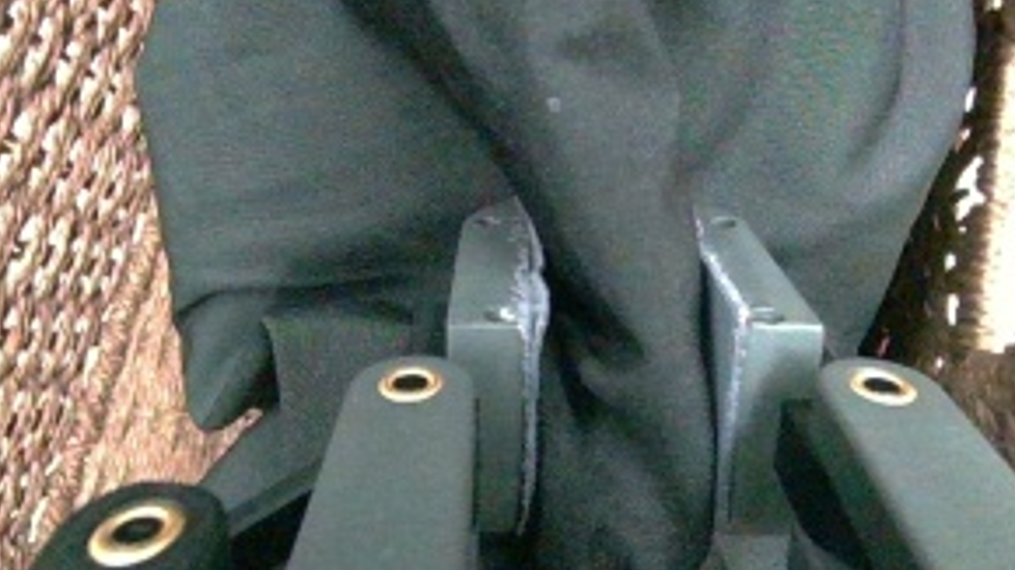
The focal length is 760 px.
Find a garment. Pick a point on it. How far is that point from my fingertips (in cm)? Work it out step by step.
Where the fingertips would meet: pixel (600, 257), depth ~ 11.2 cm
Garment: pixel (586, 1), depth ~ 8.0 cm
Ahead = object depth - fingertip depth = 8.0 - 11.2 = -3.2 cm
Right of the fingertips ~ -0.5 cm
Down from the fingertips ~ -2.9 cm
Total distance = sqrt(ahead**2 + right**2 + down**2) = sqrt((-3.2)**2 + (-0.5)**2 + (-2.9)**2) = 4.3 cm
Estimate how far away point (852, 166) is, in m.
0.107
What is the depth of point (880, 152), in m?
0.109
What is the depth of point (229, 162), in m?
0.109
